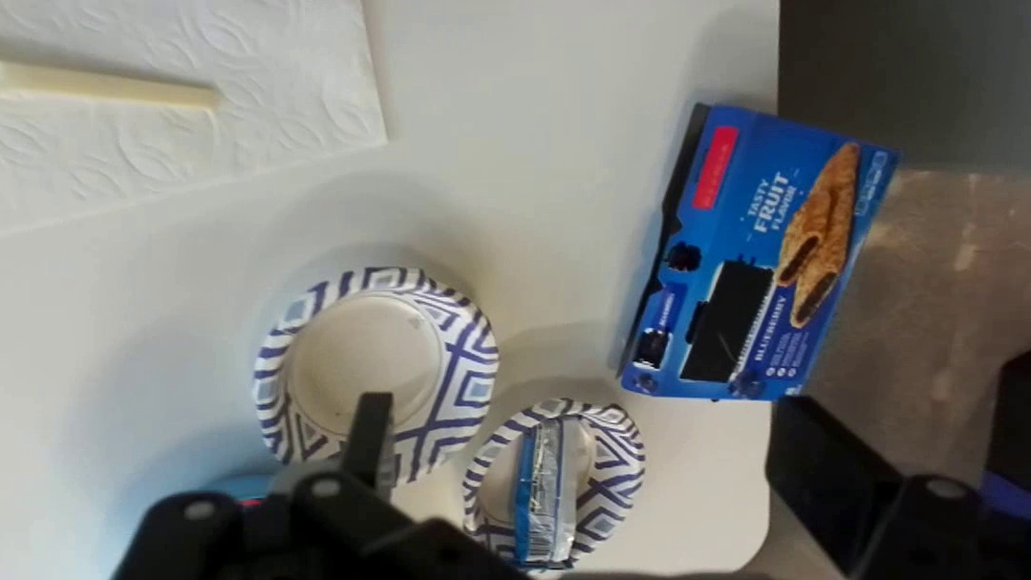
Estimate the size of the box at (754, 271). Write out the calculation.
Actual size ≈ 19.1 cm
Opposite edges: (719, 398), (796, 124)
Size in pixels = √((796 - 719)² + (398 - 124)²) = 285 px
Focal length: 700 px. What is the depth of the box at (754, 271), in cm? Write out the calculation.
Depth = focal length × actual size / size in pixels = 700 × 19.1 / 285 = 46.9 cm
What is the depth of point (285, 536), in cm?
11.1
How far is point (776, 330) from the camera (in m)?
0.501
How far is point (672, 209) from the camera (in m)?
0.452
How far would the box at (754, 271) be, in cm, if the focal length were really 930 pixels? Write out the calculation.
Depth = focal length × actual size / size in pixels = 930 × 19.1 / 285 = 62.3 cm
